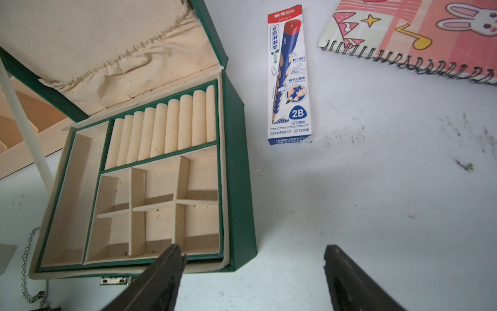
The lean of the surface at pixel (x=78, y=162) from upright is 18 deg.
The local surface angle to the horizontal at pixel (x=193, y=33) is 64 deg.
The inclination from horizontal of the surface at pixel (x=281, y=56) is 0 deg.
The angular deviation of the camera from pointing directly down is 26 deg.
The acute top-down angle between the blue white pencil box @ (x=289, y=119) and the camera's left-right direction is 88 deg.
